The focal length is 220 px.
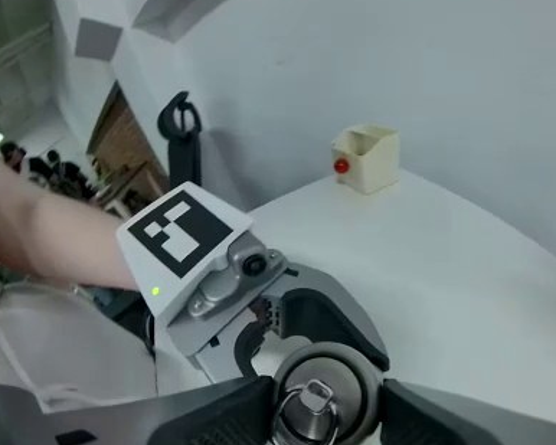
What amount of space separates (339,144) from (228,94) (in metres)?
0.723

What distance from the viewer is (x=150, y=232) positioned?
0.154 metres

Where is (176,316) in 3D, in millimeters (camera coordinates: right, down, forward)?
(-76, 63, 146)

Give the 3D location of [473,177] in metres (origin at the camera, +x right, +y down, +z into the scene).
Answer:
(0.521, -0.157, 0.463)

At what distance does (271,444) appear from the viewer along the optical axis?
0.214 feet

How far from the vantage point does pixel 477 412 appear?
2.9 cm

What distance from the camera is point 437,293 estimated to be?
0.718 feet

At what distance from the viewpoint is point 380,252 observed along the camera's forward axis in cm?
30.8

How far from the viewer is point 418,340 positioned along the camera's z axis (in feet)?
0.607

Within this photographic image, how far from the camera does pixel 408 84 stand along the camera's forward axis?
475 mm

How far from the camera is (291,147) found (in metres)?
0.914

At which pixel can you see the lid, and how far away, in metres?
[311, 402], 0.066 metres

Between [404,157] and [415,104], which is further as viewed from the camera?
[404,157]

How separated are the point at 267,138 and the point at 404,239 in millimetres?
816

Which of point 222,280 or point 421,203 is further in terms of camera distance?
point 421,203

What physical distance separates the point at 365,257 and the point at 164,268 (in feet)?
0.892

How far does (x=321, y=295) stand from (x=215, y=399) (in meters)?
0.115
